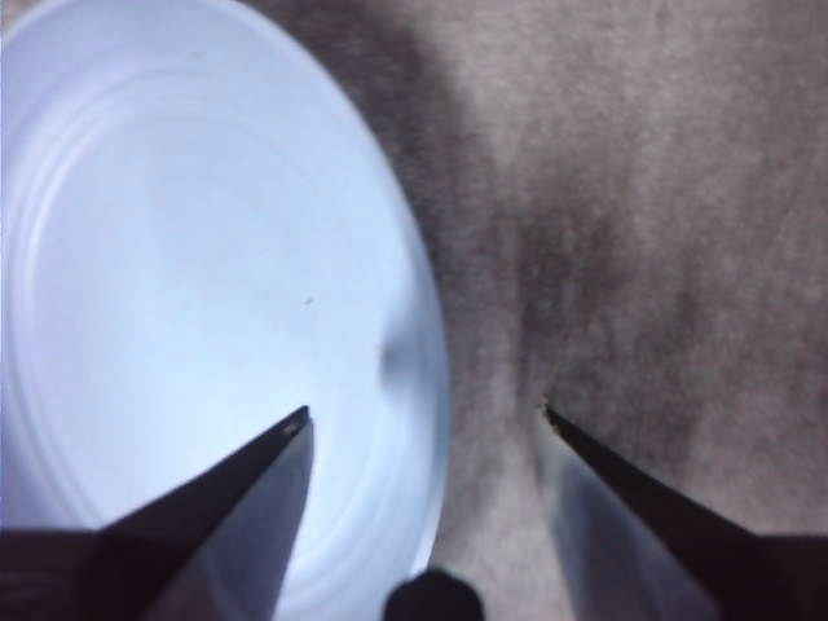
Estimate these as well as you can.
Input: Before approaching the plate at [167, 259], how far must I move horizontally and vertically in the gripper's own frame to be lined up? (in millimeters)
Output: left by 78 mm, up by 22 mm
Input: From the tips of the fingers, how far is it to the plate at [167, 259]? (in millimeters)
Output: roughly 104 mm
